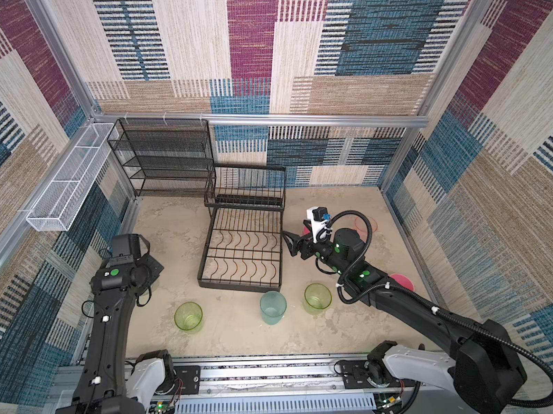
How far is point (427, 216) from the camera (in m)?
0.983
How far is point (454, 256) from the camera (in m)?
0.852
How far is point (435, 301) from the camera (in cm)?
94.5
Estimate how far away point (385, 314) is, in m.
0.868
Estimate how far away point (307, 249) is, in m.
0.706
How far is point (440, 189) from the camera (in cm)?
90.8
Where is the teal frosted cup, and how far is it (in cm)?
(273, 306), 86.2 cm
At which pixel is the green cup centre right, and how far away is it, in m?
(318, 296), 0.897 m
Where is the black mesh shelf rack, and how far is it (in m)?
(162, 157), 1.128 m
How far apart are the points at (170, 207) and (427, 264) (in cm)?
107.0
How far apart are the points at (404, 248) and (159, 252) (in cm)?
96.4
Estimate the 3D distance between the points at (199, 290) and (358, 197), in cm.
81.6
